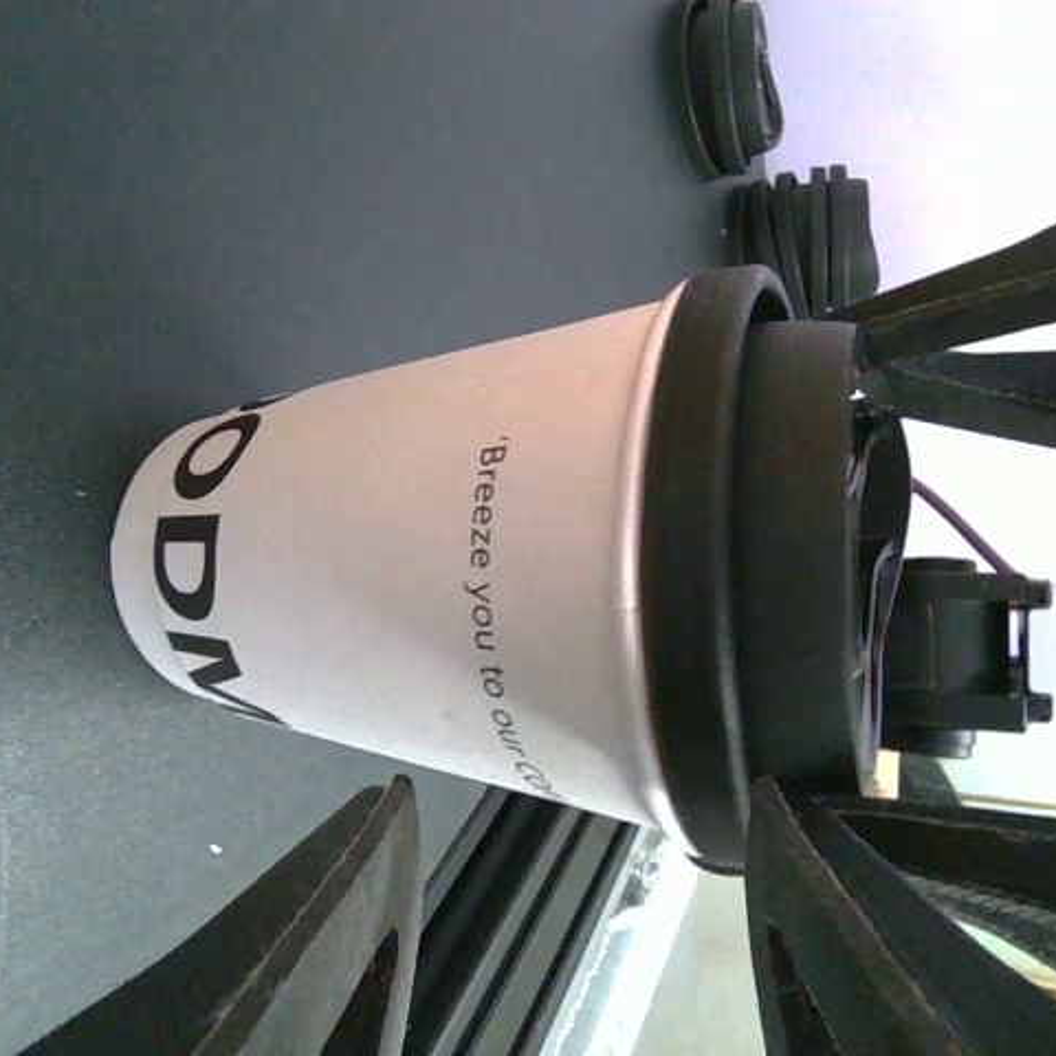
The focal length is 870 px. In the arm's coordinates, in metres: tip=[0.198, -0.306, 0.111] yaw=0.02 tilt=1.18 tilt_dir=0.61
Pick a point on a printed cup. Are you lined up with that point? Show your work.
Printed cup: pixel (419, 619)
Spot straight below the gripper: (25, 755)
Error right in the image ≈ 0.001 m
Error up in the image ≈ 0.024 m
Image right, in the arm's axes = (cos(yaw), sin(yaw)) = (cos(0.02), sin(0.02)) = (1.000, 0.020)
Image up, in the arm's axes = (-sin(yaw), cos(yaw)) = (-0.020, 1.000)
Move = error right · image right + error up · image up = 0.001 · (1.000, 0.020) + 0.024 · (-0.020, 1.000) = (0.001, 0.024) m
Target = tip + move = (0.198, -0.306) + (0.001, 0.024) = (0.199, -0.282) m
Length of the move = √(0.001² + 0.024²) = 0.024 m
Lined up (within 0.02 m)? 0.024 ≥ 0.02, so no
